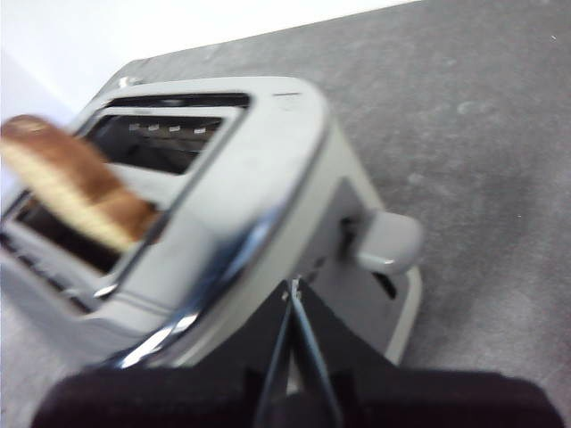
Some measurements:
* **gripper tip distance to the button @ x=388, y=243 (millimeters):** 62
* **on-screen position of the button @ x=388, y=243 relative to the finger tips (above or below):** above
